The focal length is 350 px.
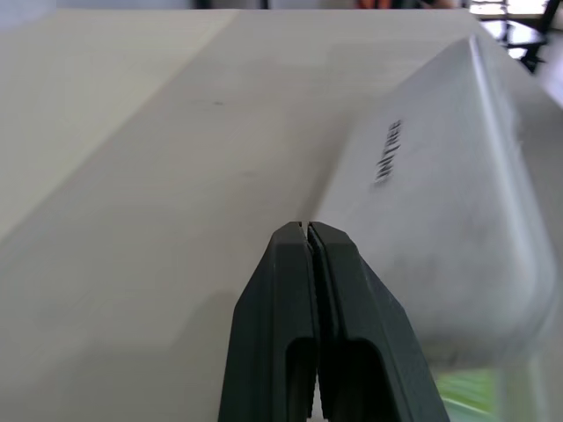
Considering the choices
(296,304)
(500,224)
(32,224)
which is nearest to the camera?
(296,304)

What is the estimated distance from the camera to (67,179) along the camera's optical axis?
234mm

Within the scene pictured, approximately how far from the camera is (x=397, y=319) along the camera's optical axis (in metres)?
0.064

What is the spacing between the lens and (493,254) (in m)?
0.083

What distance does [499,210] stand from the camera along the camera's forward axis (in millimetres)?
90

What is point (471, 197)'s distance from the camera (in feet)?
0.327

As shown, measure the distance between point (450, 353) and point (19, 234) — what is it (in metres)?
0.220

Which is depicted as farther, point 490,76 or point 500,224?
point 490,76

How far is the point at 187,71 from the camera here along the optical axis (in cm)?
39.0

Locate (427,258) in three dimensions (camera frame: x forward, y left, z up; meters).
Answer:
(0.096, -0.041, -0.013)

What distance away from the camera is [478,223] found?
0.092m

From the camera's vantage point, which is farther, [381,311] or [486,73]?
[486,73]

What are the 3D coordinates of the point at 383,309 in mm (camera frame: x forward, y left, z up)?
(65, -19, -19)

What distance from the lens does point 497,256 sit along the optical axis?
0.270ft

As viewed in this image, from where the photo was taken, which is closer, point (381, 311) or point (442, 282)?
point (381, 311)

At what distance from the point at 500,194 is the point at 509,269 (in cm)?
2.4

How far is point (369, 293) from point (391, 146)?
0.104 metres

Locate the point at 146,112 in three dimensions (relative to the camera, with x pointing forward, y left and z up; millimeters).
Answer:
(316, 123, 92)

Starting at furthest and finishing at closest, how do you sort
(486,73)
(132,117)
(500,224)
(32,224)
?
(132,117), (32,224), (486,73), (500,224)

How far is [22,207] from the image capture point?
21.3cm

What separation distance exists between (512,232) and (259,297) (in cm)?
6.5

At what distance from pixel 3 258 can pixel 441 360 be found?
0.208 m

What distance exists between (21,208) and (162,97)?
17.4cm
